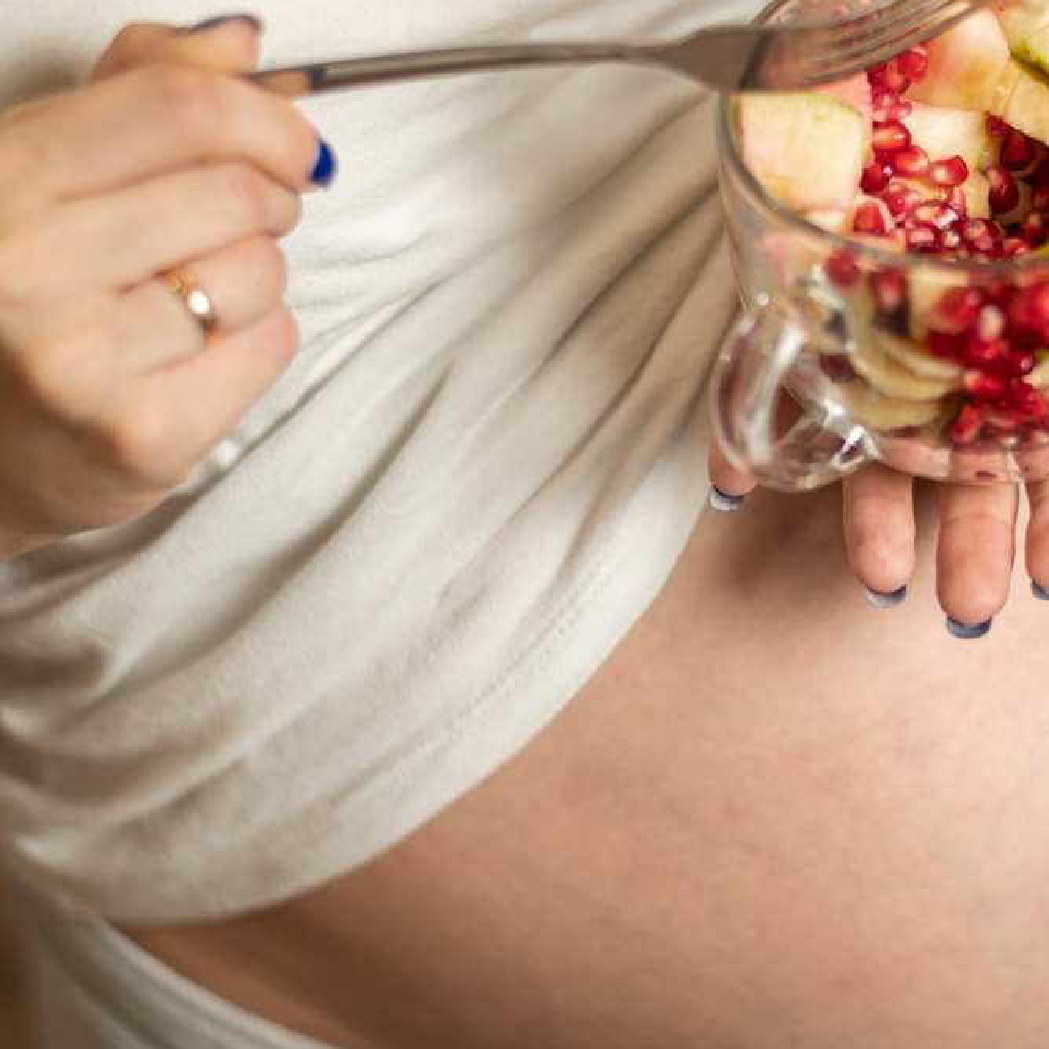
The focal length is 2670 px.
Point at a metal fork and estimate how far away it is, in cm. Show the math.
Pixel: (685, 58)
Opposite edges: (252, 77), (974, 8)
Size in pixels = sqrt((974 - 252)^2 + (77 - 8)^2) = 725 px
Physical size: about 15.5 cm
Distance from the camera = focal length * physical size / size in pixels = 2670 * 15.5 / 725 = 57.1 cm
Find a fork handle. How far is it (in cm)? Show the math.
Pixel: (438, 63)
Opposite edges: (253, 79), (649, 47)
Size in pixels = sqrt((649 - 253)^2 + (79 - 47)^2) = 397 px
Physical size: about 8.2 cm
Distance from the camera = focal length * physical size / size in pixels = 2670 * 8.2 / 397 = 55.1 cm
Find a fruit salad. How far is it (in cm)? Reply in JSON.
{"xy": [985, 198], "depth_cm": 61.5}
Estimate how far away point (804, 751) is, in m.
0.660
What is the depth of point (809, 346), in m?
0.560
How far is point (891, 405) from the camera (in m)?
0.566
